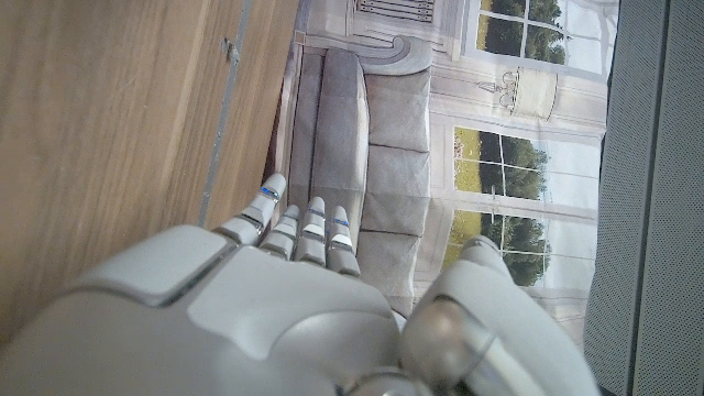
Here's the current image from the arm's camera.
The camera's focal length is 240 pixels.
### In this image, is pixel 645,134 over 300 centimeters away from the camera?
Nope.

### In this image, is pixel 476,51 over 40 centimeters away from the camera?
Yep.

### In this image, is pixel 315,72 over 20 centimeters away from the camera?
Yep.

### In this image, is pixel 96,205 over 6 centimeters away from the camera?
Yep.

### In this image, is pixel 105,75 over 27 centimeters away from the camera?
Nope.

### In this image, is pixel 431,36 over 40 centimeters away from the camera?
Yep.

